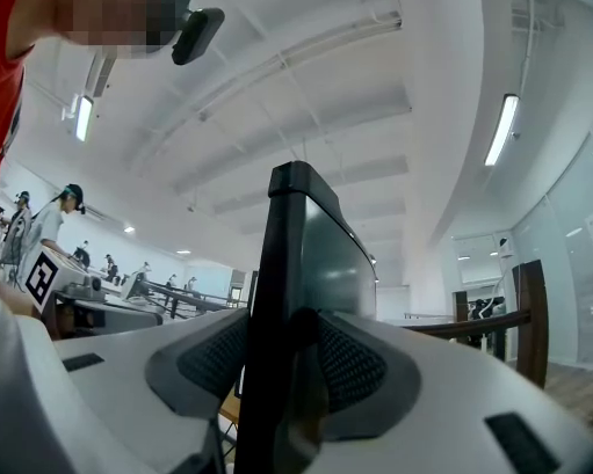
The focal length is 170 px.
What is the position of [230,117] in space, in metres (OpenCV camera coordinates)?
(-1.053, -1.925, 2.318)

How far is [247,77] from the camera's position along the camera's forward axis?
1.53 meters

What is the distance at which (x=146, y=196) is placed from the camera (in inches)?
146.52

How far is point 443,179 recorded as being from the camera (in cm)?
156.1

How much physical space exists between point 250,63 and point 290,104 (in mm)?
873

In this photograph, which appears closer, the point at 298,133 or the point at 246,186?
the point at 298,133

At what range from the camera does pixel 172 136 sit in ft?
7.31

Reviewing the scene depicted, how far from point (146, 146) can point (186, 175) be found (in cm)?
119.5

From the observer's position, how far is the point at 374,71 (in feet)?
5.15

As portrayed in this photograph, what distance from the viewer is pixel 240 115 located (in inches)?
90.46

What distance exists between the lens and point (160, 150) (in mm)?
2518

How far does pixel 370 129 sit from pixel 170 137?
3.36m

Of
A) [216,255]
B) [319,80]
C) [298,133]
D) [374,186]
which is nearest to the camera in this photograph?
[319,80]

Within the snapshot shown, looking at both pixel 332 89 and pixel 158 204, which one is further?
pixel 158 204

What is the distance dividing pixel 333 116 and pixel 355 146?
0.80m

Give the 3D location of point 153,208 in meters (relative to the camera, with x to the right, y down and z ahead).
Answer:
(-3.992, -0.738, 3.959)

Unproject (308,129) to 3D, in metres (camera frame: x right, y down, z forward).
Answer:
(0.214, -1.757, 2.546)

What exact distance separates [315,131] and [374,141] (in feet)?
3.65

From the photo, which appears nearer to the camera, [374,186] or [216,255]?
[374,186]

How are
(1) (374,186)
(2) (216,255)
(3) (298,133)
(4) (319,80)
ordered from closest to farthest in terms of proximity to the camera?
(4) (319,80) → (3) (298,133) → (1) (374,186) → (2) (216,255)

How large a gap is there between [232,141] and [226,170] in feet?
2.42

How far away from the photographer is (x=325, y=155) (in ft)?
10.33

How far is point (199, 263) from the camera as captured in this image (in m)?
5.90
